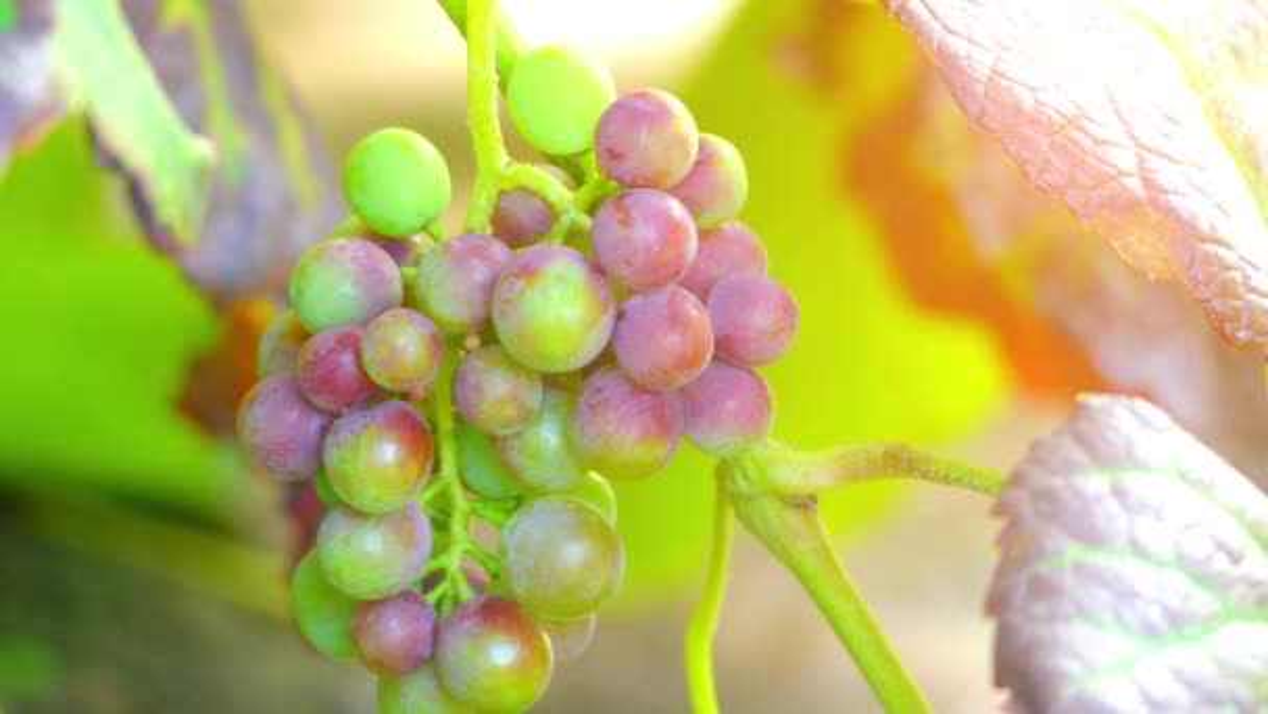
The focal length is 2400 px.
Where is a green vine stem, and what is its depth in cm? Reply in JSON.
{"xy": [851, 468], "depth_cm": 28.2}
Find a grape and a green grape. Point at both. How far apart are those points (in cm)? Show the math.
Grape: pixel (553, 310), depth ≈ 25.2 cm
Green grape: pixel (562, 558), depth ≈ 26.4 cm
Offset in the image plane ≈ 2.7 cm
Depth offset = 26.4 - 25.2 = 1.2 cm
Distance = √(offset in the image plane² + depth offset²) = √(2.7² + 1.2²) = 3.0 cm
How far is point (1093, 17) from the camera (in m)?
0.276
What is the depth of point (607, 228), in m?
0.256
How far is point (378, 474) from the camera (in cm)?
26.0
